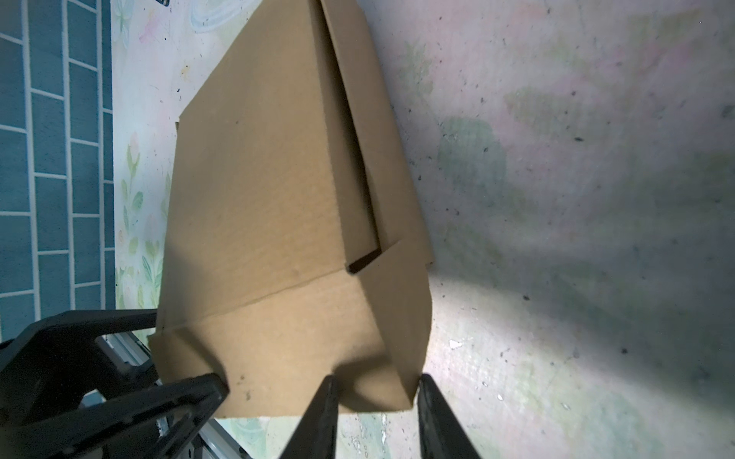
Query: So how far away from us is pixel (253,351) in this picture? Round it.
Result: About 11 centimeters.
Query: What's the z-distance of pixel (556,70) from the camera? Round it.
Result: About 12 centimeters.
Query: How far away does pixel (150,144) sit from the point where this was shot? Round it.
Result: About 37 centimeters.
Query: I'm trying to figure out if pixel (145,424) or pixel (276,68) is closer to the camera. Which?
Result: Pixel (145,424).
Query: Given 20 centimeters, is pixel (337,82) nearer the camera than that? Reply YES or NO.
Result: YES.
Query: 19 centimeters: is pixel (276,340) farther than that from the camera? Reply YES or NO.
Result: NO.
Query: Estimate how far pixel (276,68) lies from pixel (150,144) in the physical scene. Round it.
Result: About 37 centimeters.
